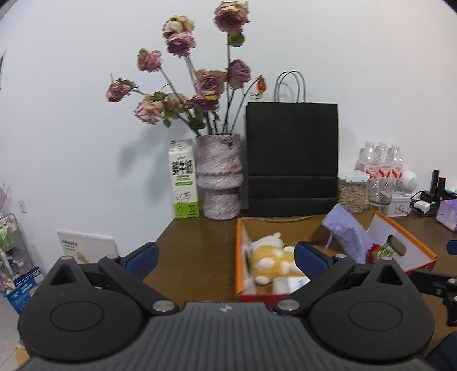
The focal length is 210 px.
1. Is the plush toy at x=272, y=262's pixel column index in the image higher than the purple cloth pouch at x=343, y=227's?
no
2. Asked to hand over the right-hand one of the two as seen in the picture, which would you give, the plush toy or the purple cloth pouch?
the purple cloth pouch
